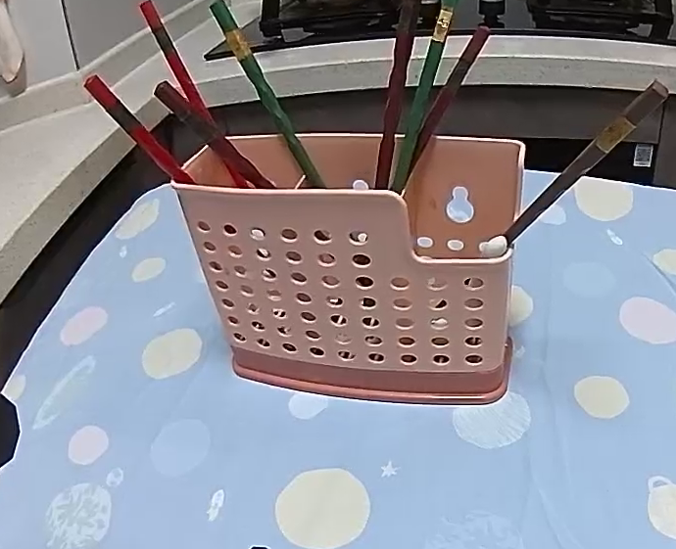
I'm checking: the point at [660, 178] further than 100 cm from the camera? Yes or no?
No.
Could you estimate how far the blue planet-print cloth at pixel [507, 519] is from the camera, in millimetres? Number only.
285
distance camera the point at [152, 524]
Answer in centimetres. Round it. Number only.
32
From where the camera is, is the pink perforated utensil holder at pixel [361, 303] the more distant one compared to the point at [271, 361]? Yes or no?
No.
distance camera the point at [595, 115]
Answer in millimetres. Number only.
726
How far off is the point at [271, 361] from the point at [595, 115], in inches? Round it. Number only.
22
